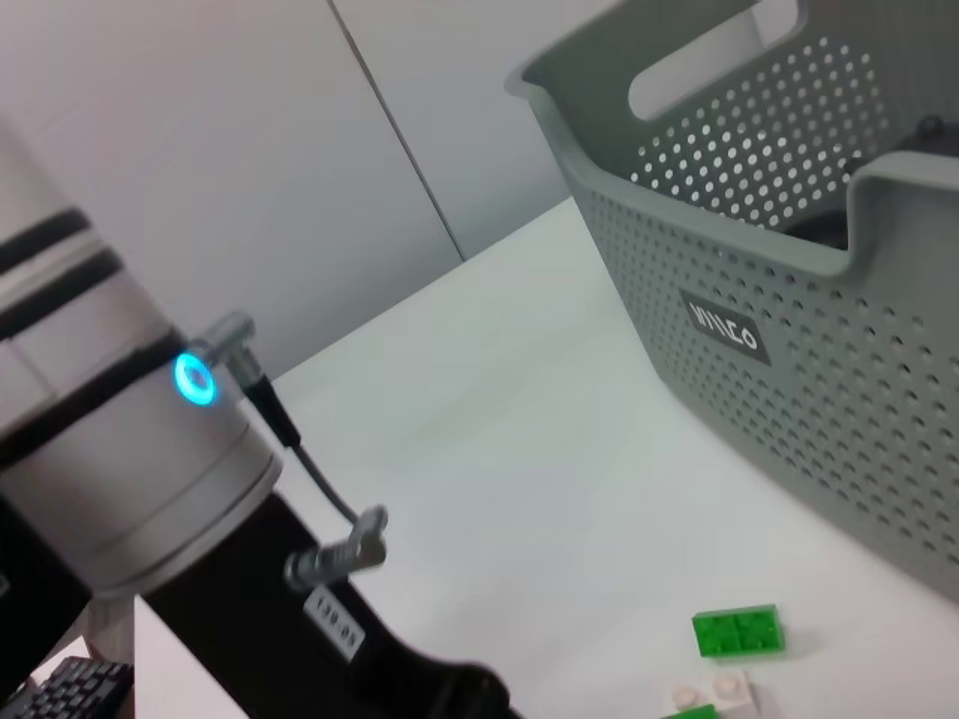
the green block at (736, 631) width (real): 0.018 metres
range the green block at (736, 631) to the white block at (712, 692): 0.028 metres
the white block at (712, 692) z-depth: 0.342 metres
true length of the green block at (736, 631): 0.033 metres
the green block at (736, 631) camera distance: 0.358 metres
